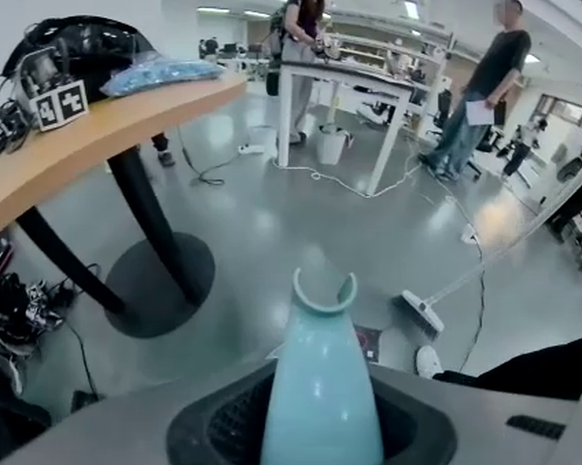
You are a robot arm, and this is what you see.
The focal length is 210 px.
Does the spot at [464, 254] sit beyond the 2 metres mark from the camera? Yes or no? No.
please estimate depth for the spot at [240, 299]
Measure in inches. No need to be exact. It's about 34 inches away.
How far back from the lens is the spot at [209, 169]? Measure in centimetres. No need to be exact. Roughly 160 centimetres.
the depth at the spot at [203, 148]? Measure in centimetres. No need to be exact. Roughly 188 centimetres.
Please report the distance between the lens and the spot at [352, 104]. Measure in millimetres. Close to 3920 millimetres.
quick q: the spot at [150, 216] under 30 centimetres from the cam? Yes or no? No.
